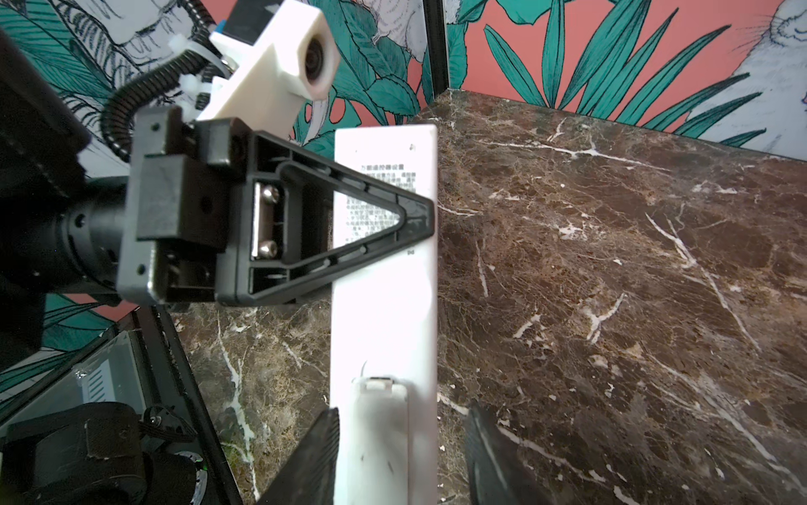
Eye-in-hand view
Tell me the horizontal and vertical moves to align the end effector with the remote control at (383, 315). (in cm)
Left by 0.6 centimetres and up by 1.2 centimetres
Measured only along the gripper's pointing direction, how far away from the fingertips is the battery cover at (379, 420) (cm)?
1.6 centimetres
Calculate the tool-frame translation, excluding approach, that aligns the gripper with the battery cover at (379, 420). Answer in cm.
Left by 0.7 centimetres and down by 2.1 centimetres
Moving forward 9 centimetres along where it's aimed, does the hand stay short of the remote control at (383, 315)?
Nope
